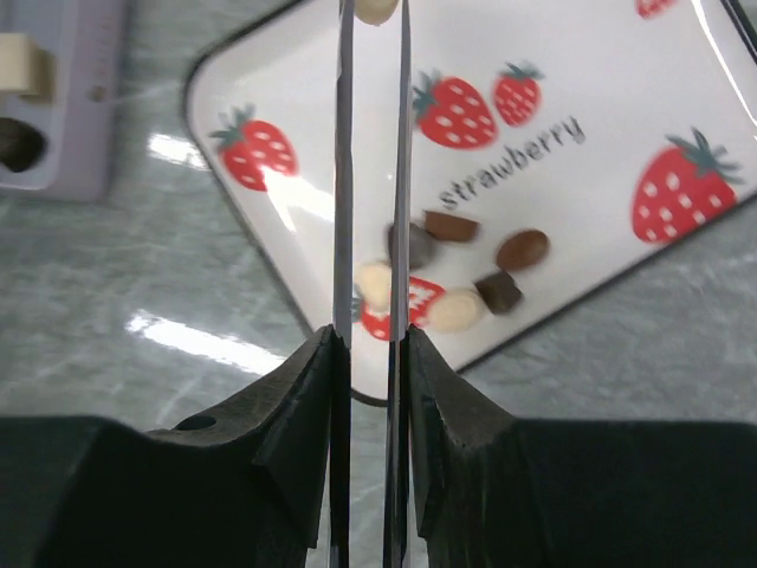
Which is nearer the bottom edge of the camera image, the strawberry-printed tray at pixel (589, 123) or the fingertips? the fingertips
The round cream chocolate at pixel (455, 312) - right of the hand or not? yep
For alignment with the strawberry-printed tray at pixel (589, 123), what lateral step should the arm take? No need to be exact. 6 in to the right
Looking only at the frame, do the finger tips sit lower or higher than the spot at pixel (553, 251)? lower
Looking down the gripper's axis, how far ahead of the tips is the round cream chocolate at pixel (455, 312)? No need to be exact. 4 in
